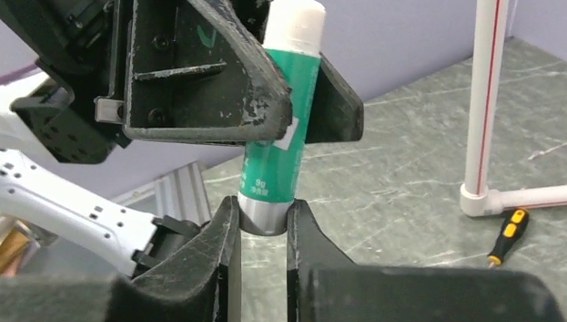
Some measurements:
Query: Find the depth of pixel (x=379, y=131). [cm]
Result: Approximately 71.3 cm.
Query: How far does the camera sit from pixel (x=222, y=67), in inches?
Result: The camera is 5.1 in from pixel (x=222, y=67).
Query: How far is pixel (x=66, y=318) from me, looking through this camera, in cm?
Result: Close to 3.1 cm.
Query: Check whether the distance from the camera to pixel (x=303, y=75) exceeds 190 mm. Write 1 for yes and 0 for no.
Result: 0
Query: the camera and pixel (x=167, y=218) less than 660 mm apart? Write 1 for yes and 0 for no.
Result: 1
